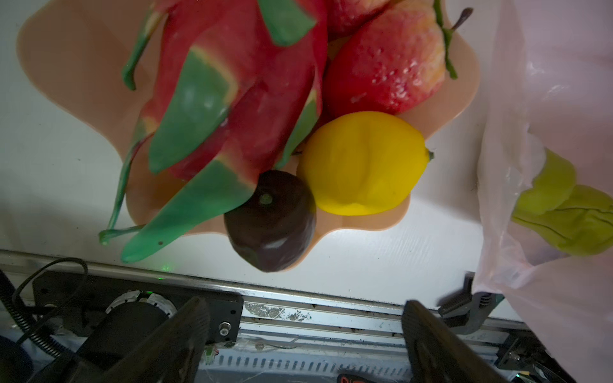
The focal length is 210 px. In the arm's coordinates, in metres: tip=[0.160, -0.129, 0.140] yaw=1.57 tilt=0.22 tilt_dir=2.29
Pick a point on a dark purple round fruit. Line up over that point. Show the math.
Dark purple round fruit: pixel (271, 224)
Spot straight below the gripper: (295, 256)
Offset right in the image ≈ -0.013 m
Offset up in the image ≈ 0.023 m
Image right, in the arm's axes = (cos(yaw), sin(yaw)) = (cos(1.57), sin(1.57)) = (0.001, 1.000)
Image up, in the arm's axes = (-sin(yaw), cos(yaw)) = (-1.000, 0.001)
Move = offset right × image right + offset up × image up = -0.013 × (0.001, 1.000) + 0.023 × (-1.000, 0.001) = (-0.023, -0.013) m
Goal = tip + move = (0.160, -0.129) + (-0.023, -0.013) = (0.137, -0.142) m
Distance to move = √((-0.023)² + (-0.013)²) = 0.026 m
Lined up already (within 0.02 m)? 0.026 ≥ 0.02, so no
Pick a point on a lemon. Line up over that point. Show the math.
Lemon: pixel (365, 160)
Spot straight below the gripper: (295, 256)
Offset right in the image ≈ 0.042 m
Offset up in the image ≈ 0.054 m
Image right, in the arm's axes = (cos(yaw), sin(yaw)) = (cos(1.57), sin(1.57)) = (0.001, 1.000)
Image up, in the arm's axes = (-sin(yaw), cos(yaw)) = (-1.000, 0.001)
Move = offset right × image right + offset up × image up = 0.042 × (0.001, 1.000) + 0.054 × (-1.000, 0.001) = (-0.054, 0.042) m
Goal = tip + move = (0.160, -0.129) + (-0.054, 0.042) = (0.106, -0.087) m
Distance to move = √((-0.054)² + 0.042²) = 0.068 m
Lined up already (within 0.02 m)? 0.068 ≥ 0.02, so no
